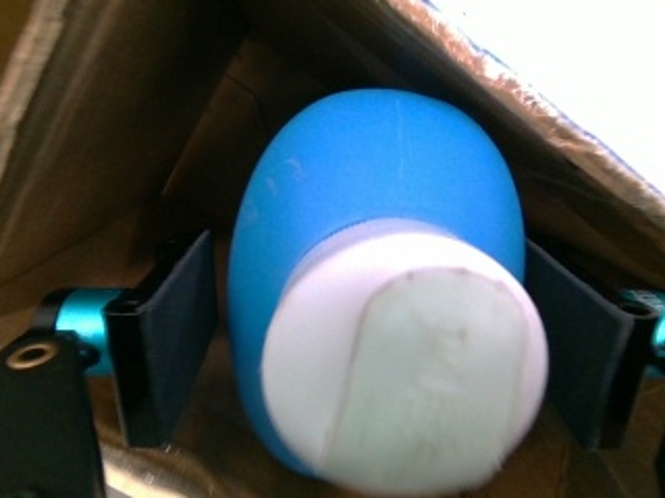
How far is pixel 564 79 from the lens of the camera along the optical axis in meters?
0.229

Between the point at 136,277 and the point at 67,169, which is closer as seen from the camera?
the point at 67,169

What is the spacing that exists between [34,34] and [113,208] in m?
0.099

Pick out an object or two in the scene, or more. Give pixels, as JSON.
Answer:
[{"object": "blue bottle", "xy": [377, 258]}]

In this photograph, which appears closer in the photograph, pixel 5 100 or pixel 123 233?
pixel 5 100

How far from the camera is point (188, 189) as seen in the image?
0.231m

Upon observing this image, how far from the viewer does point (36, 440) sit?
0.164ft

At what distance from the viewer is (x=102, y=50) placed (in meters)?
0.087

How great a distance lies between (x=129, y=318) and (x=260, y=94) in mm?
176

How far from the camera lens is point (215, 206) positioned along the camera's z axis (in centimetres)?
23.4

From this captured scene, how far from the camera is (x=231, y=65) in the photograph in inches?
8.55

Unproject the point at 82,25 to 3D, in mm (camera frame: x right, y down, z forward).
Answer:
(-42, -38, 75)

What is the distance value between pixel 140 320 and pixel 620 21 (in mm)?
259

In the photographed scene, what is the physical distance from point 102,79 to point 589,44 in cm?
22.8

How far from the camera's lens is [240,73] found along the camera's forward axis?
0.716 feet

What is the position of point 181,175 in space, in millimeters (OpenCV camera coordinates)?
(-78, -38, 229)

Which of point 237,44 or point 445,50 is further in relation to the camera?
point 237,44

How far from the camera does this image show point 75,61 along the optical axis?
7.9 cm
